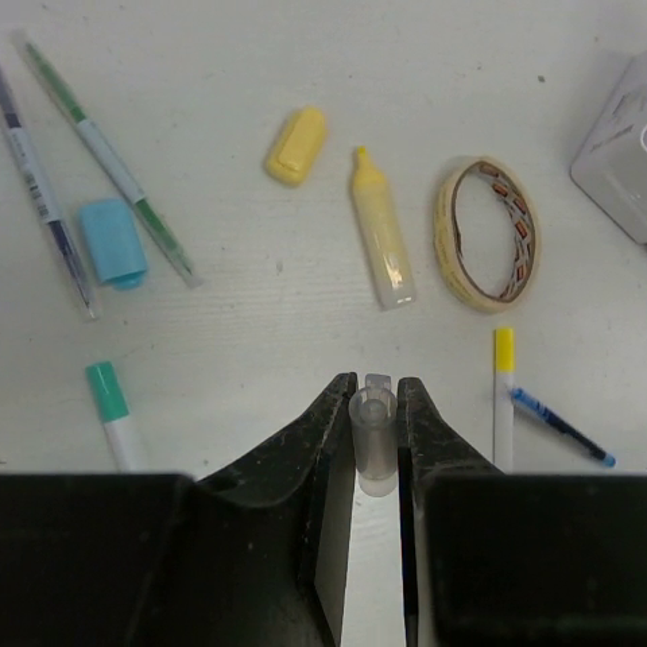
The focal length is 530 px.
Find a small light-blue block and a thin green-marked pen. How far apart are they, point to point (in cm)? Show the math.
Small light-blue block: at (107, 223), depth ~ 26.6 cm
Thin green-marked pen: at (59, 90), depth ~ 27.2 cm
Gap in the image plane ~ 7.5 cm
Depth gap = 27.2 - 26.6 = 0.6 cm
Distance = sqrt(gap in the image plane**2 + depth gap**2) = sqrt(7.5**2 + 0.6**2) = 7.5 cm
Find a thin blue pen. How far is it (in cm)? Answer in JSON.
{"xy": [520, 396], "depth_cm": 36.6}
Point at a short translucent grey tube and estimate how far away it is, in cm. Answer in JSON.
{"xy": [374, 403], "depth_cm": 12.4}
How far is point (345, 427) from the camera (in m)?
0.112
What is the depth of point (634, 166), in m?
0.360
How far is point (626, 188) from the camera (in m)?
0.382
